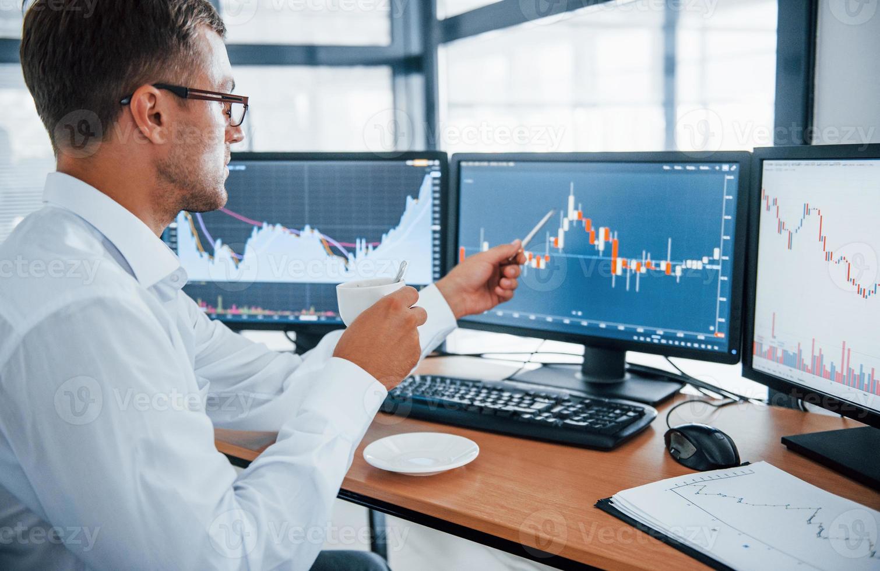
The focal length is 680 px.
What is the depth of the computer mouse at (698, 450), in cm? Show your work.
Endpoints: (665, 448), (737, 448)
Actual span ≈ 10.6 cm
Span in the image = 737 − 665 = 72 px
Depth = focal length × actual span ÷ span in the image = 680 × 10.6 ÷ 72 = 100.1 cm
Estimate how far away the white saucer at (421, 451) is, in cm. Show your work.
Endpoints: (362, 453), (479, 453)
Actual span ≈ 18.6 cm
Span in the image = 479 − 362 = 117 px
Depth = focal length × actual span ÷ span in the image = 680 × 18.6 ÷ 117 = 108.1 cm
